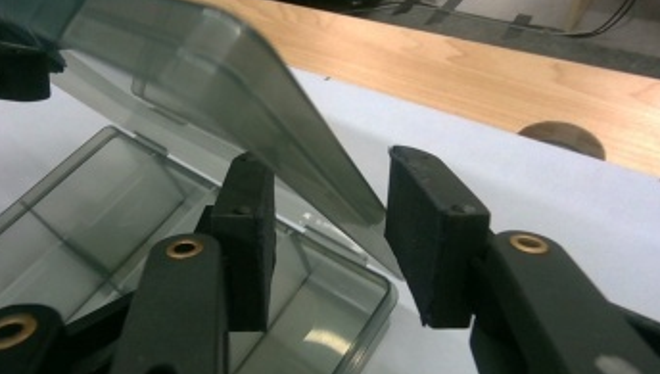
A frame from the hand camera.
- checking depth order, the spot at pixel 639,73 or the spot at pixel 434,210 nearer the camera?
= spot at pixel 434,210
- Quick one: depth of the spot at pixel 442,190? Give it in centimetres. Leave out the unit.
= 8.7
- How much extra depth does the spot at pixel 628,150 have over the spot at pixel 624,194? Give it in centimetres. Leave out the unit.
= 4.1
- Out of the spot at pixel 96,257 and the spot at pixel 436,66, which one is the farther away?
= spot at pixel 436,66
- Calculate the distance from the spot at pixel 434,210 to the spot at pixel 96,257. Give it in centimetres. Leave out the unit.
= 19.6
